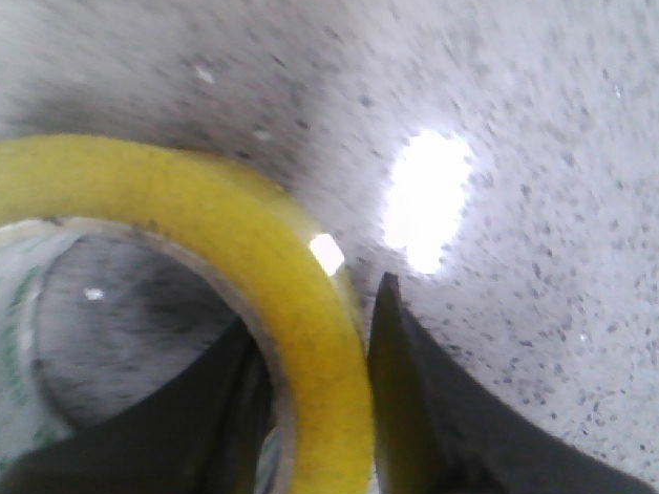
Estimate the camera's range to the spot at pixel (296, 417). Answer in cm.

9.9 centimeters.

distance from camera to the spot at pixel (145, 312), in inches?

5.8 inches.

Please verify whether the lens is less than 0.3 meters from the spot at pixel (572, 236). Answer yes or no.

Yes.

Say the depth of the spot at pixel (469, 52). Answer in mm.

136 millimeters.

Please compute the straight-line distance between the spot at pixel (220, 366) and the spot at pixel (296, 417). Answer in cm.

2.2 centimeters.

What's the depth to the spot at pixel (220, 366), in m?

0.086 meters.

